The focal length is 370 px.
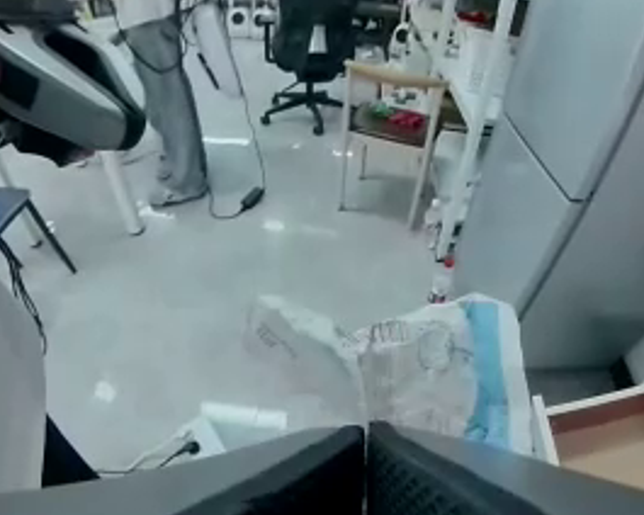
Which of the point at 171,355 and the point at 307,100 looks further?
the point at 307,100

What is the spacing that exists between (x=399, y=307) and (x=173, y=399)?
3.070ft

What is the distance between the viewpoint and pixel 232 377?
127.3 cm

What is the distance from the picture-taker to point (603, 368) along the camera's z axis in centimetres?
127.3

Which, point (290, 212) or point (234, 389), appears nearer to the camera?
point (234, 389)

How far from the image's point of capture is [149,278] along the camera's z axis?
5.234ft

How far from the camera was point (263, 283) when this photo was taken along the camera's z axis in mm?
1596

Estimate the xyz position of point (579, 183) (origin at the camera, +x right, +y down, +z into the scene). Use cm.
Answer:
(55.8, -15.8, 67.9)

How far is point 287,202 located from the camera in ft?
6.607

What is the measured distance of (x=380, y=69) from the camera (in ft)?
4.563

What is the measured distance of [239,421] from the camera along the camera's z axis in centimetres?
115.8

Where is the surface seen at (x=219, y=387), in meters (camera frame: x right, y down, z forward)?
(-0.357, 0.451, 1.243)

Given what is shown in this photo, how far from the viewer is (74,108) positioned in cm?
17.6

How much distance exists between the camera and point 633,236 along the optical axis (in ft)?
2.495

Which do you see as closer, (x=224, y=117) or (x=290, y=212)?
(x=290, y=212)

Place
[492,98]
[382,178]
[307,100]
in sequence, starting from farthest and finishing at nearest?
[307,100]
[382,178]
[492,98]

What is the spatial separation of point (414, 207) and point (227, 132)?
60.19 inches

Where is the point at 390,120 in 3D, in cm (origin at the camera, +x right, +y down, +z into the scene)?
(33.2, -68.3, 173.3)

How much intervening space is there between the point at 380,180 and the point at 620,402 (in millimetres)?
1866

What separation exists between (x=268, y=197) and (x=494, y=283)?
1325mm

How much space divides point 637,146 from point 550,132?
0.801 ft

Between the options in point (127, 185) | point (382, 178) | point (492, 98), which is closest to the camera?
point (492, 98)

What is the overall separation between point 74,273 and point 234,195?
0.918 metres
